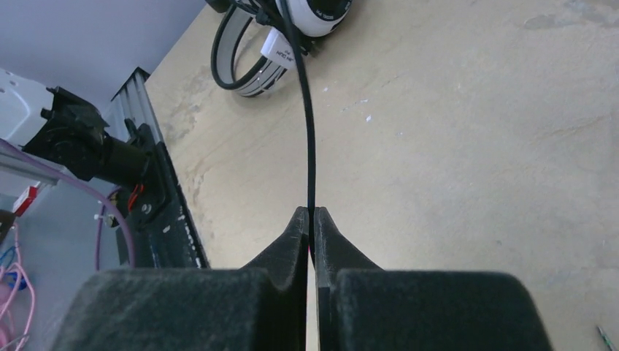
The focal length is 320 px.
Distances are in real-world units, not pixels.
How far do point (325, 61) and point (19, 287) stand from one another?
0.670 metres

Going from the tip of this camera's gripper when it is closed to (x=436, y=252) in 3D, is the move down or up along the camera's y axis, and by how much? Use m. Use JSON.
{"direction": "down", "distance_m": 0.036}

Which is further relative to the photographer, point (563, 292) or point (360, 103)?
point (360, 103)

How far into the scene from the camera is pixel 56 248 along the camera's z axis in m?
0.569

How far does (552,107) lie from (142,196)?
19.11 inches

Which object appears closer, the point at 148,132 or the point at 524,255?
the point at 524,255

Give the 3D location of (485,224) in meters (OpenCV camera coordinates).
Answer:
(0.117, 0.030, 0.217)

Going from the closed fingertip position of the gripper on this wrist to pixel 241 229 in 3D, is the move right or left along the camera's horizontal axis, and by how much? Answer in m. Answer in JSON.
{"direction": "left", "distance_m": 0.078}

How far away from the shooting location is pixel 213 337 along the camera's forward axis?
29 mm

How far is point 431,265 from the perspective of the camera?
22.6cm

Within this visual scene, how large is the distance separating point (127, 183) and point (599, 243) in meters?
0.521

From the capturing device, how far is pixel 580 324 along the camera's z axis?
174mm

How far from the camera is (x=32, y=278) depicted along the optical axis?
0.576 meters

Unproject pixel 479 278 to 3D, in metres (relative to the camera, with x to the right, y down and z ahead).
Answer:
(0.017, 0.010, 0.033)

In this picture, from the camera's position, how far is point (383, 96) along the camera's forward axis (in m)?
0.300

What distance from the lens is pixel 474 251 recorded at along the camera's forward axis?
21.4 cm

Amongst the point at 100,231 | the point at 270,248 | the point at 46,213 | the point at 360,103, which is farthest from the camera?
the point at 46,213

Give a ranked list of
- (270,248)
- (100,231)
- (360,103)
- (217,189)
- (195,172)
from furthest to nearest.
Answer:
(100,231)
(195,172)
(217,189)
(360,103)
(270,248)

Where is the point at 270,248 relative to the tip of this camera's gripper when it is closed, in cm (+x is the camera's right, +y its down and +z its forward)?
(-1.2, 0.5, -5.5)

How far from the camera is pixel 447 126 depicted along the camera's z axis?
256 millimetres

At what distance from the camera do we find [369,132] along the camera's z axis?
29.5cm

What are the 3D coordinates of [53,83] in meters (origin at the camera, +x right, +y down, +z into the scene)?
(-0.507, -0.188, 0.606)

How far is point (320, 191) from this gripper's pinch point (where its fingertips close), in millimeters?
153

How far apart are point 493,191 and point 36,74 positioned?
76.9 cm

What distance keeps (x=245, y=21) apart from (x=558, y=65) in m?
0.375

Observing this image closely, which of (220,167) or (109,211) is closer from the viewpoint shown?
(220,167)

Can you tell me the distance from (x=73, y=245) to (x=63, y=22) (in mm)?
393
